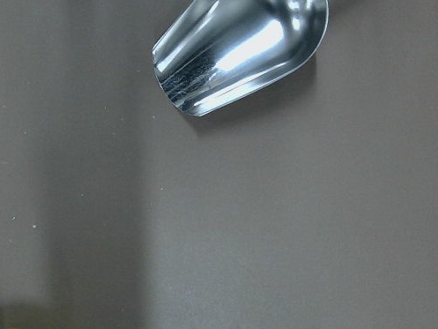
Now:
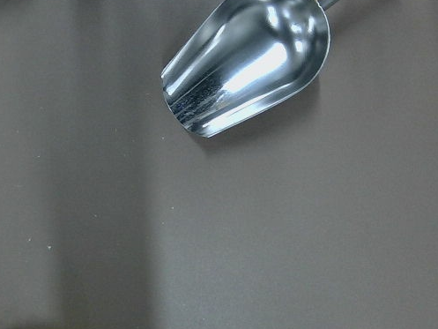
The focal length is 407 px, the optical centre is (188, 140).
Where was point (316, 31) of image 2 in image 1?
[315, 8]
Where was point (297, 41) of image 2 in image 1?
[294, 19]
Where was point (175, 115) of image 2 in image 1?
[166, 93]
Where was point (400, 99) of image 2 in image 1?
[399, 82]
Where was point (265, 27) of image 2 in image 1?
[262, 3]
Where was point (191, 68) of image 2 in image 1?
[184, 44]
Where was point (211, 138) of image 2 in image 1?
[203, 117]
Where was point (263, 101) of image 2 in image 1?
[257, 80]
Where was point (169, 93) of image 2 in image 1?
[160, 70]
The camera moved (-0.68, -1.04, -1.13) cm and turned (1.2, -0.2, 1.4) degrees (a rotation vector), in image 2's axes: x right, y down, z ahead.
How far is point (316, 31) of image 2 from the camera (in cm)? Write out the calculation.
Match in image 1: (315, 8)
Lens distortion: small
Corrected for the turn = (315, 8) rotated by (-1.2, 0.2, -1.4) degrees = (313, 14)
Disparity in y = 14 − 31 = -17 px
Pixels from centre = 14 − 140 = -126 px
Depth = (focal length × move down − pixels from centre × move ahead) ÷ disparity = (407 × (-1.04) − (-126) × (-1.13)) ÷ (-17) = (-423.28 − 142.38) ÷ (-17) = -565.66 ÷ (-17) = 33.3 cm
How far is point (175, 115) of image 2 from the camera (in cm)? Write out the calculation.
Match in image 1: (166, 93)
Lens distortion: small
Corrected for the turn = (166, 93) rotated by (-1.2, 0.2, -1.4) degrees = (166, 102)
Disparity in y = 102 − 115 = -13 px
Pixels from centre = 102 − 140 = -38 px
Depth = (focal length × move down − pixels from centre × move ahead) ÷ disparity = (407 × (-1.04) − (-38) × (-1.13)) ÷ (-13) = (-423.28 − 42.94) ÷ (-13) = -466.22 ÷ (-13) = 35.9 cm
